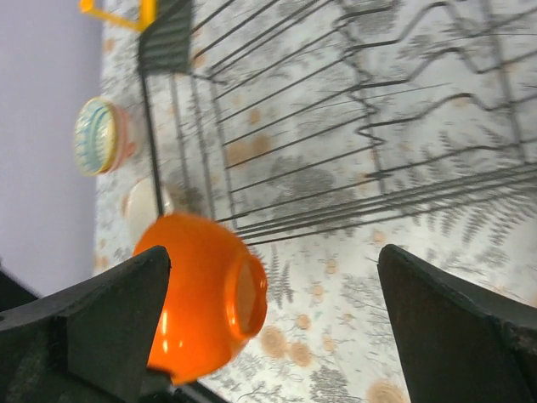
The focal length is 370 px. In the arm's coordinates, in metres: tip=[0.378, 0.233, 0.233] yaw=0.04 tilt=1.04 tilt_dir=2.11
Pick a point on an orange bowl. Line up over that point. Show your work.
Orange bowl: at (215, 302)
Spot straight below the gripper: (438, 226)
Gap right in the picture ≈ -0.067 m
Gap up in the picture ≈ -0.037 m
Picture right, in the arm's axes = (cos(yaw), sin(yaw)) = (cos(0.04), sin(0.04)) = (0.999, 0.040)
Picture up, in the arm's axes = (-sin(yaw), cos(yaw)) = (-0.040, 0.999)
Move = gap right * picture right + gap up * picture up = -0.067 * (0.999, 0.040) + (-0.037) * (-0.040, 0.999) = (-0.065, -0.040) m
New position = tip + move = (0.378, 0.233) + (-0.065, -0.040) = (0.313, 0.193) m
Distance to move = sqrt((-0.065)^2 + (-0.040)^2) = 0.076 m
Lined up before the move (within 0.02 m)? 0.076 >= 0.02, so no
